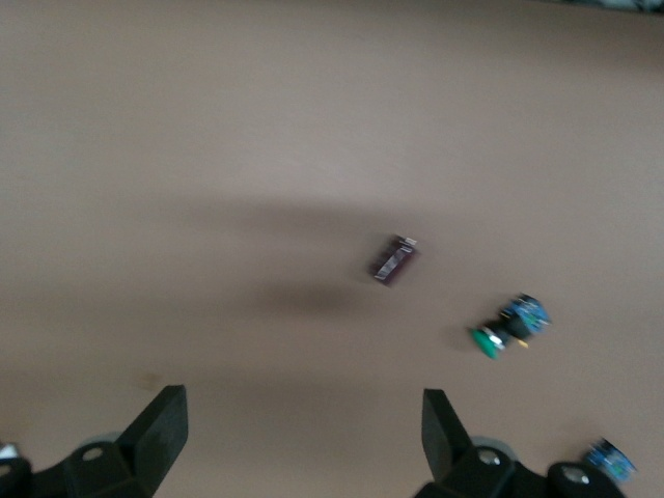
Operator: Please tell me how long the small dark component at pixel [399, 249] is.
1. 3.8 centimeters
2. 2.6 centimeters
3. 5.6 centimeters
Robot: 3
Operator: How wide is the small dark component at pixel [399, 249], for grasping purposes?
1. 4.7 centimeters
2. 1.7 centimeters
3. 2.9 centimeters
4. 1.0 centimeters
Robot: 3
